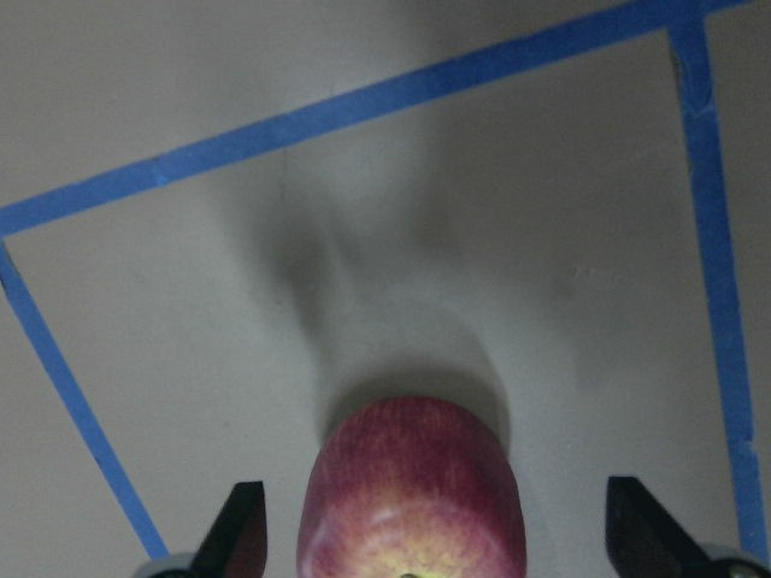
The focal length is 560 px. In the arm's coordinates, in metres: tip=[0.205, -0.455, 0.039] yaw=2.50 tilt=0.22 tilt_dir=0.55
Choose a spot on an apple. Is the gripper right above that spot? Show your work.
Apple: pixel (413, 499)
Where the gripper would land: (432, 491)
Offset right in the image ≈ -0.005 m
Offset up in the image ≈ 0.003 m
Image right, in the arm's axes = (cos(yaw), sin(yaw)) = (cos(2.50), sin(2.50)) = (-0.801, 0.598)
Image up, in the arm's axes = (-sin(yaw), cos(yaw)) = (-0.598, -0.801)
Move = offset right * image right + offset up * image up = -0.005 * (-0.801, 0.598) + 0.003 * (-0.598, -0.801) = (0.002, -0.005) m
Target = tip + move = (0.205, -0.455) + (0.002, -0.005) = (0.207, -0.460) m
Distance to move = sqrt(0.002^2 + (-0.005)^2) = 0.005 m
Lined up (within 0.02 m)? 0.005 < 0.02, so yes
